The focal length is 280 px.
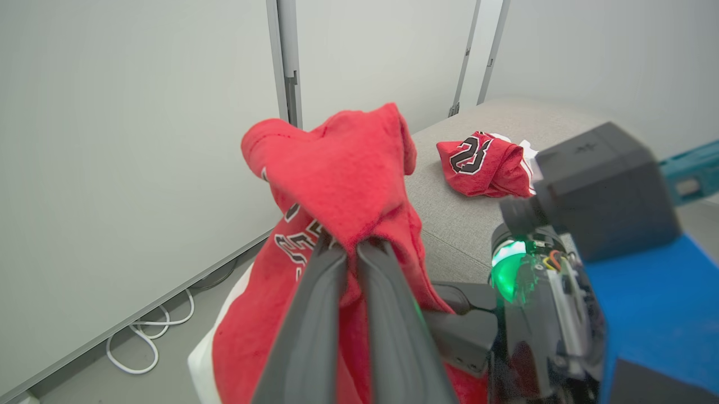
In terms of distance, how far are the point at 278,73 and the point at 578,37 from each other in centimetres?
116.3

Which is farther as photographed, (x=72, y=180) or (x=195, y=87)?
(x=195, y=87)

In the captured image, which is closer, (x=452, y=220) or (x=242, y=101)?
(x=452, y=220)

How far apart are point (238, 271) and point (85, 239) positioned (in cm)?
37.5

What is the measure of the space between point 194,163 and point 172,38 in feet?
0.759

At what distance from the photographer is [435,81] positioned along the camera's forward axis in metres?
1.227

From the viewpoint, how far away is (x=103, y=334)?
541 millimetres

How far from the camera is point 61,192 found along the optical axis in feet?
1.353

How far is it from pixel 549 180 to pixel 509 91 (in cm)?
148.0

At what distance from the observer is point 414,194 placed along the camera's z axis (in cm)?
49.4

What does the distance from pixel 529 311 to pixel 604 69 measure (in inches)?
53.36

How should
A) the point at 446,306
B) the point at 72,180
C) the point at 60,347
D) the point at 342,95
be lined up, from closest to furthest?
the point at 446,306
the point at 72,180
the point at 60,347
the point at 342,95

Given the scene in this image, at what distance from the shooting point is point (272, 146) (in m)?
0.112

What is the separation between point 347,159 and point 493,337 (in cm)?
9.4

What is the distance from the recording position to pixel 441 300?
0.126 m

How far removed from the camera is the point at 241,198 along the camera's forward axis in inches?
27.07

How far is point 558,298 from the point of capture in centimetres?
11.3

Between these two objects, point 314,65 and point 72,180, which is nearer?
point 72,180

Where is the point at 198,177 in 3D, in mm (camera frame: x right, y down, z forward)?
(-339, -33, 581)

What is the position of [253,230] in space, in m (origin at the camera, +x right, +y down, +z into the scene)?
(-0.288, 0.105, 0.761)

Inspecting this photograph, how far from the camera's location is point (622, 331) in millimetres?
64

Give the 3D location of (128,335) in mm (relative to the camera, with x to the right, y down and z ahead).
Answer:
(-533, 333, 614)

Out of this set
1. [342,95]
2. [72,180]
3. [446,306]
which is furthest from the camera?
[342,95]
